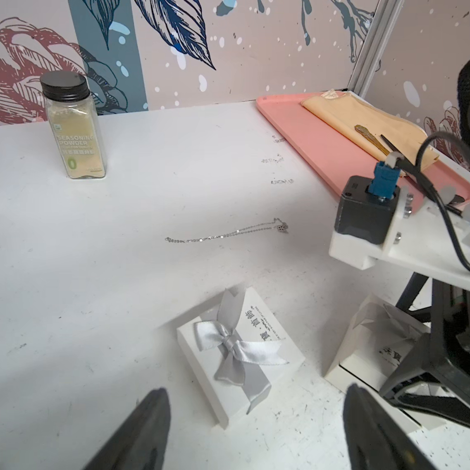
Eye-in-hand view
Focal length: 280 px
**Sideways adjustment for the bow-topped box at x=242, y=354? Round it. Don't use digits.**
left: one centimetre

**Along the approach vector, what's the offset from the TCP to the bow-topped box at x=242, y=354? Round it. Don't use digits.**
nine centimetres

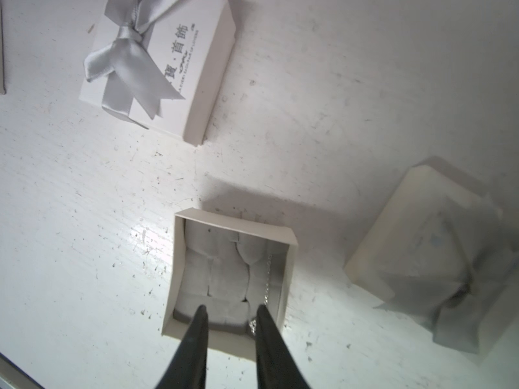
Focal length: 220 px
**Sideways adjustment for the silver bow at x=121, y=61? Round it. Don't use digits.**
left: six centimetres

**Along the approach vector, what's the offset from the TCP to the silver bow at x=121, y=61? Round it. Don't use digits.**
eight centimetres

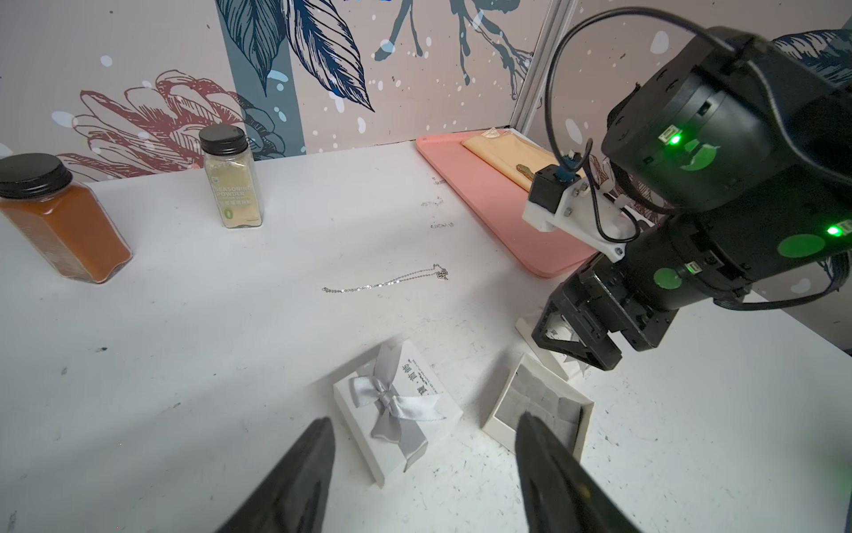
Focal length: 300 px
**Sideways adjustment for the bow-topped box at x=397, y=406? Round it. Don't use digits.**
left: two centimetres

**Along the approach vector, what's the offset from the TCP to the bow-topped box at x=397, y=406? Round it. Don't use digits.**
nine centimetres

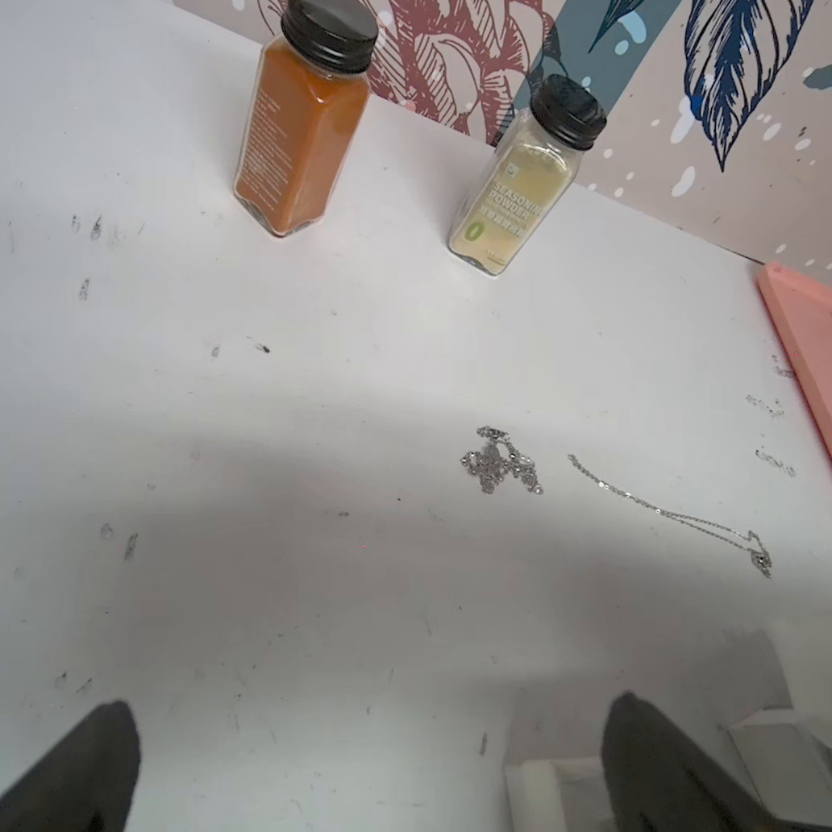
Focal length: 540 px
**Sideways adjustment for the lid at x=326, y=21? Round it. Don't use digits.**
left: two centimetres

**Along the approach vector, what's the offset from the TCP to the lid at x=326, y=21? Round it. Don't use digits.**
twenty-two centimetres

